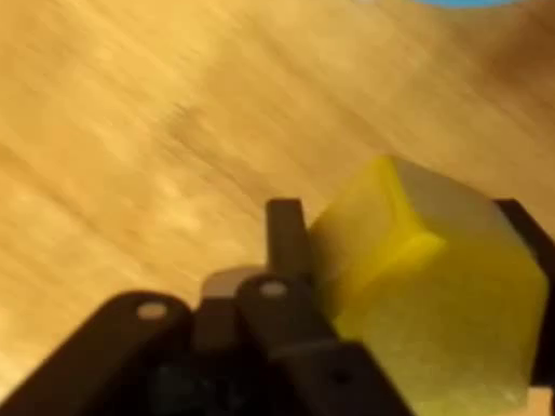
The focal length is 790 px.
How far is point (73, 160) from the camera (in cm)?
36.5
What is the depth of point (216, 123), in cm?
33.2
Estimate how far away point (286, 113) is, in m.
0.320
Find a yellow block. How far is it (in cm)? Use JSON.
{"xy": [429, 273], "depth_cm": 12.9}
